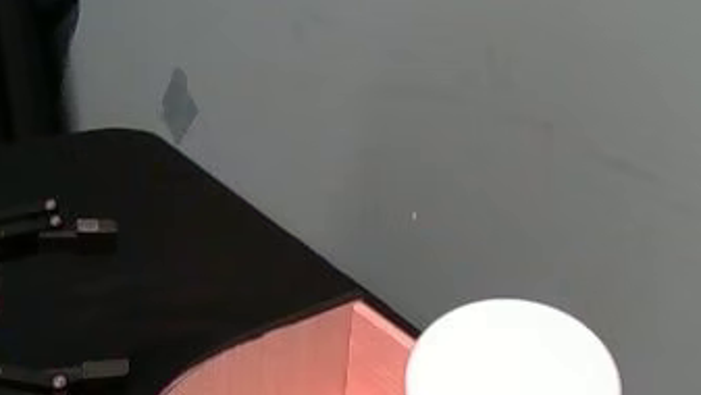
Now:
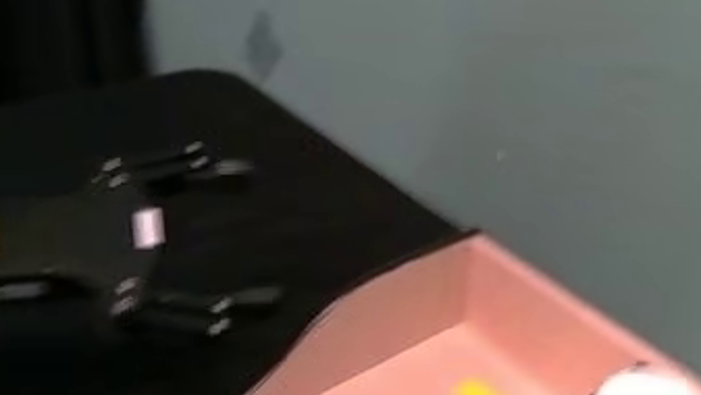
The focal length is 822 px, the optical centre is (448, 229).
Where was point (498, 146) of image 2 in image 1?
[411, 206]
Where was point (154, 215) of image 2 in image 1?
out of view
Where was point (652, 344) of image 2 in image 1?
out of view
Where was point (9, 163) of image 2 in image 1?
out of view
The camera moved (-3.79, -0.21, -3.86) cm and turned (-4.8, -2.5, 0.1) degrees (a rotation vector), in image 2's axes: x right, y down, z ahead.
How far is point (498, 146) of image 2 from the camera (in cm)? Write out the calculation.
Same point in image 1: (411, 206)
Lens distortion: small
Without the rotation = (411, 206) rotated by (4.8, 2.5, -0.1) degrees = (447, 137)
Disparity in x = 447 - 498 = -51 px
Pixels from centre = 447 - 448 = -1 px
Depth = (focal length * move right - pixels from centre * move ahead) / disparity = (822 * (-3.79) - (-1) * (-3.86)) / (-51) = (-3115.38 - 3.86) / (-51) = -3119.24 / (-51) = 61.2 cm
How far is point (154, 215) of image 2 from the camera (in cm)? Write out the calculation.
Same point in image 1: out of view, so can't triangulate
Depth ≈ 38.6 cm
